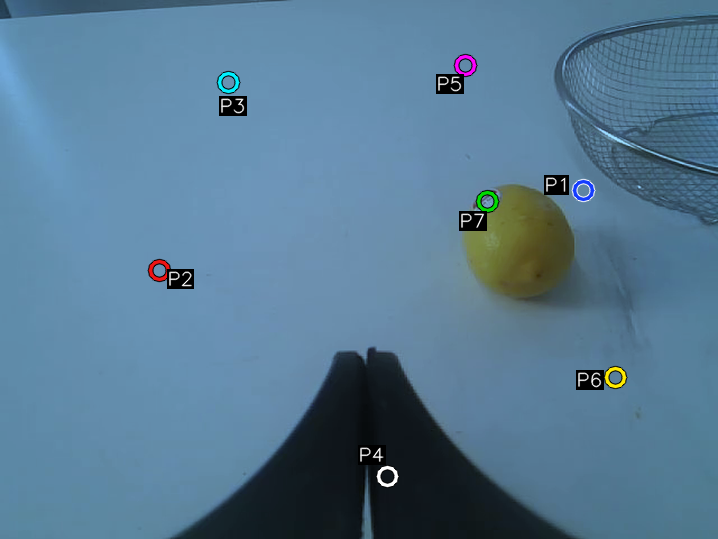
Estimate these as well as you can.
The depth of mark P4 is 7.3cm.
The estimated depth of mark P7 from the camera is 28.7cm.
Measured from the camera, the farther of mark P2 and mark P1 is mark P1.
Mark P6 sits 26.1cm from the camera.
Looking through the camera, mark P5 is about 51.1cm away.
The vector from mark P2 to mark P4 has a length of 27.4cm.
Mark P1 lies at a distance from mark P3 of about 31.7cm.
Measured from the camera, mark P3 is 50.1cm away.
